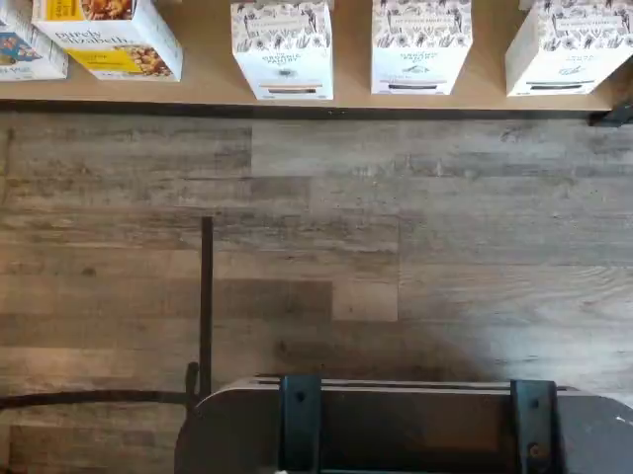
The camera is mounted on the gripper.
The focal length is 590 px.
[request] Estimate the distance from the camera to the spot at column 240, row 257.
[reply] About 38.5 inches.
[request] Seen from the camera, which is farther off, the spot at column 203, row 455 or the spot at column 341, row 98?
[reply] The spot at column 341, row 98.
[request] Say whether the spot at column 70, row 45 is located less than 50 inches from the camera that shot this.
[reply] Yes.
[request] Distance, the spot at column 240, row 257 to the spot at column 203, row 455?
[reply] About 17.7 inches.
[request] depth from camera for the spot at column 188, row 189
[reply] About 39.2 inches.
